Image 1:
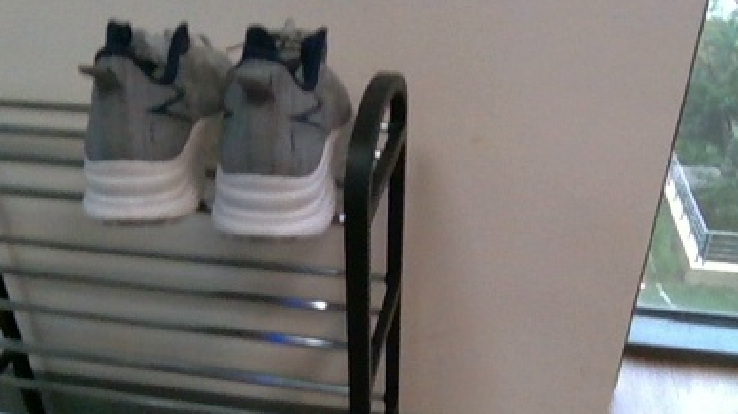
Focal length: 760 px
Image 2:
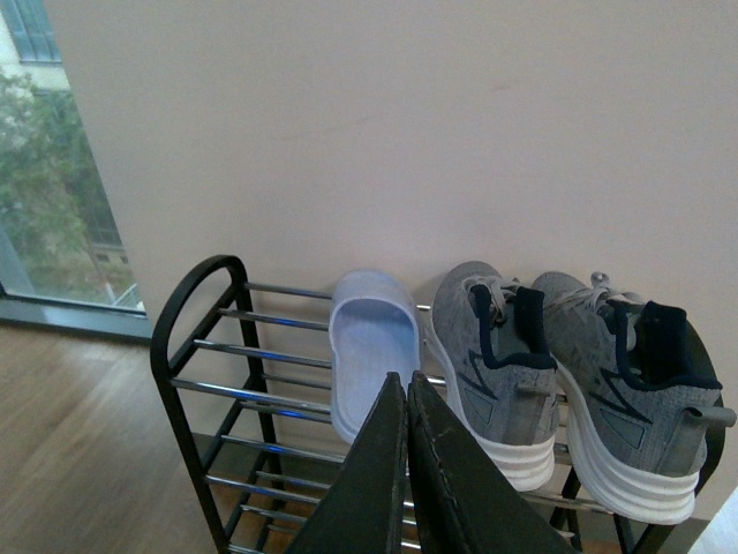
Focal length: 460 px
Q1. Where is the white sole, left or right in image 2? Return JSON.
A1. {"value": "right"}

